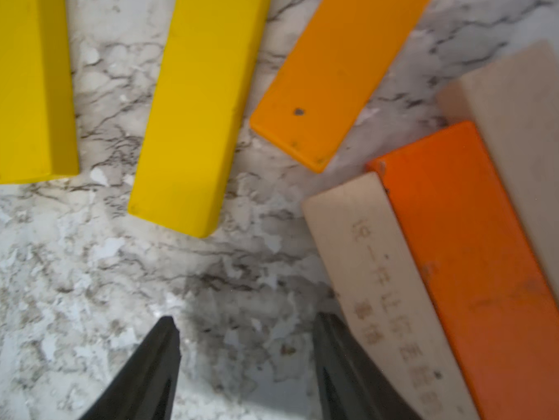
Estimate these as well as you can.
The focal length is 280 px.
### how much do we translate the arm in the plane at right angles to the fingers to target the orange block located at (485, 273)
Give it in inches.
It needs 2.7 inches right and 1.2 inches up.

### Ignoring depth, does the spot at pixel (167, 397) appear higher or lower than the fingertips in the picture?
In the picture, the spot at pixel (167, 397) appears lower than the fingertips.

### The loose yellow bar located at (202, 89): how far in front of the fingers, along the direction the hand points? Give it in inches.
Looks like 1.4 inches.

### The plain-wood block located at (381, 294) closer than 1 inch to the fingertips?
no

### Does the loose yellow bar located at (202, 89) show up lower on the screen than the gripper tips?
No.

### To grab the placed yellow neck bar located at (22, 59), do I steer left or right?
From what I can see, left.

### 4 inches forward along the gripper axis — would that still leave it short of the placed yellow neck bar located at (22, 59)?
no

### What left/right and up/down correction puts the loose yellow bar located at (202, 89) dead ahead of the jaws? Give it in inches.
0.5 inches left and 2.8 inches up to line up with the loose yellow bar located at (202, 89).

